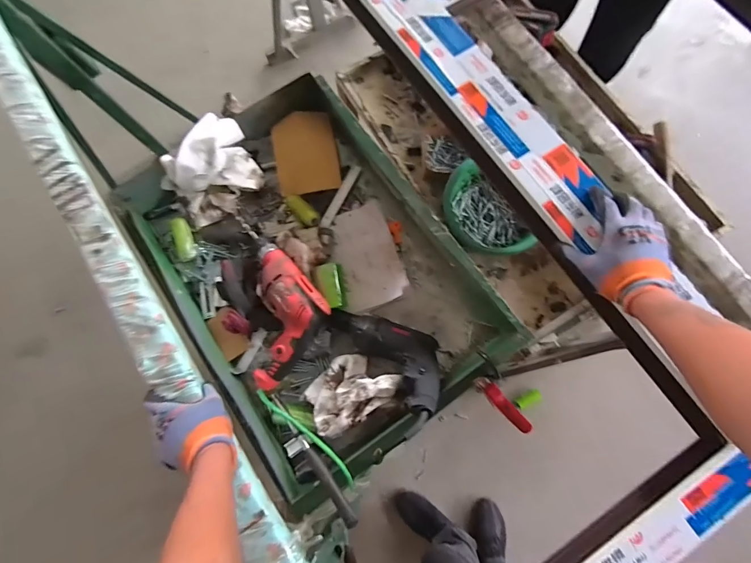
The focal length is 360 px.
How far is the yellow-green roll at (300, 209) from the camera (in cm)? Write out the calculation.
Edges: (287, 196), (317, 225)
True span ≈ 8.4 cm
Apparent span = sqrt((317 - 287)^2 + (225 - 196)^2) = 42 px
Distance from the camera = focal length * true span / apparent span = 360 * 8.4 / 42 = 72.0 cm
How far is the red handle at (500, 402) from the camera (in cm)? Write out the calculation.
Edges: (479, 378), (529, 432)
True span ≈ 14.9 cm
Apparent span = sqrt((529 - 479)^2 + (432 - 378)^2) = 74 px
Distance from the camera = focal length * true span / apparent span = 360 * 14.9 / 74 = 72.5 cm
